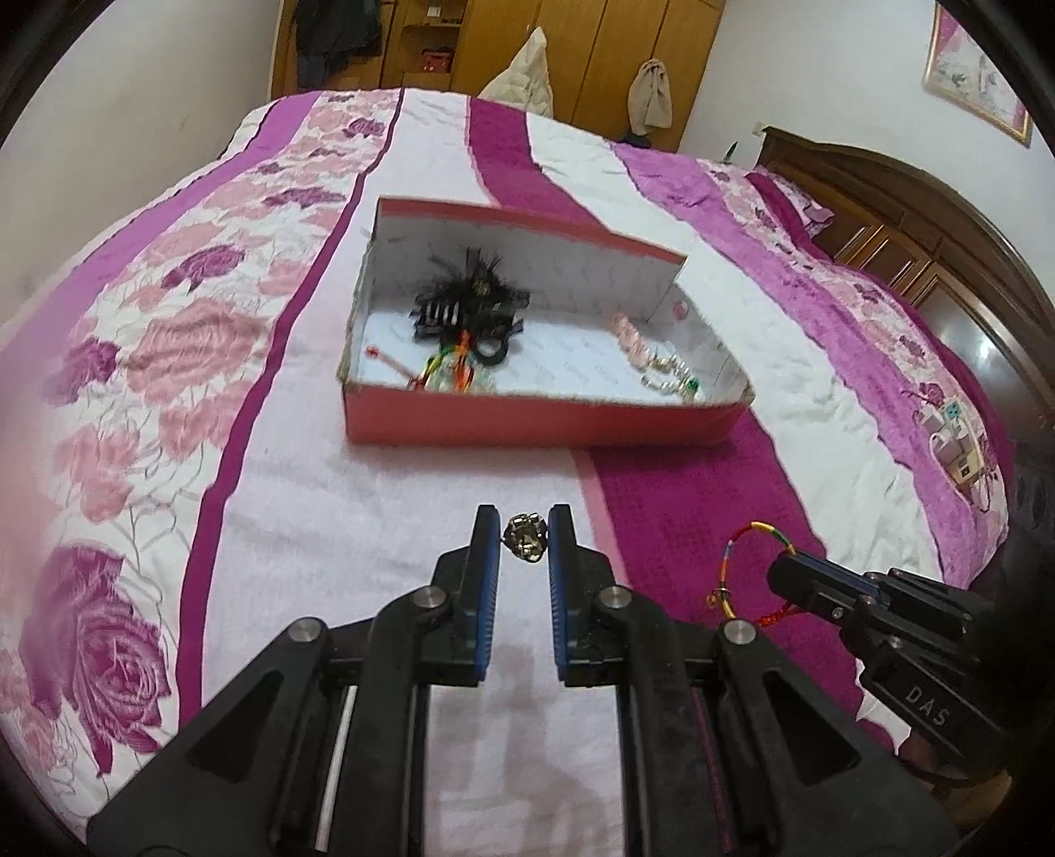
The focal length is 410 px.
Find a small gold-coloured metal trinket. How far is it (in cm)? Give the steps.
Location: (525, 539)
Edge pixels: (516, 557), (538, 513)
Apparent size = √((538 - 516)² + (557 - 513)²) = 49 px
Real size ≈ 1.5 cm
Depth = focal length × real size / apparent size = 410 × 1.5 / 49 = 12.6 cm
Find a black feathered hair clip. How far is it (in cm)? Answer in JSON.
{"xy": [472, 307], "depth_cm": 27.3}
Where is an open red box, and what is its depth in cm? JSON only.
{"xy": [541, 426], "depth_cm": 22.5}
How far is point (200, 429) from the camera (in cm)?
18.7
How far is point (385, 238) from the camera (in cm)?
27.7
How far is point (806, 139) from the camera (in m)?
1.184
